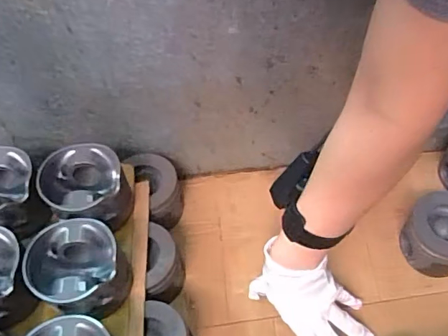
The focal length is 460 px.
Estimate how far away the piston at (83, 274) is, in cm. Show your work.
Edge pixels: (22, 268), (131, 268)
Actual size ≈ 11.6 cm
Size in pixels = 131 − 22 = 109 px
Depth = focal length × actual size ÷ size in pixels = 460 × 11.6 ÷ 109 = 49.0 cm
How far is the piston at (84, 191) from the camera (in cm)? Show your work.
Edge pixels: (35, 186), (130, 186)
Actual size ≈ 11.3 cm
Size in pixels = 130 − 35 = 95 px
Depth = focal length × actual size ÷ size in pixels = 460 × 11.3 ÷ 95 = 54.7 cm
